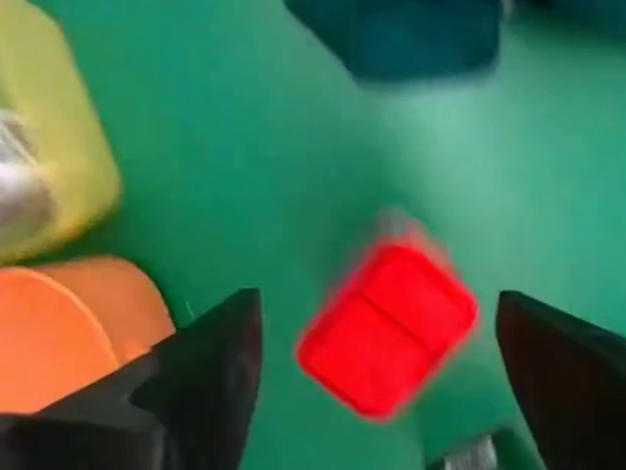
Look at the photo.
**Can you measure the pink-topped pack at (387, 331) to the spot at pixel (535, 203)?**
approx. 121 mm

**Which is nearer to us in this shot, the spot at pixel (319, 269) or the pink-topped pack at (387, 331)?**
the pink-topped pack at (387, 331)

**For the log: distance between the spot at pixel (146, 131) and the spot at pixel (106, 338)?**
approx. 119 mm

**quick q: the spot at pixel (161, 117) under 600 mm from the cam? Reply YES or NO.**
YES

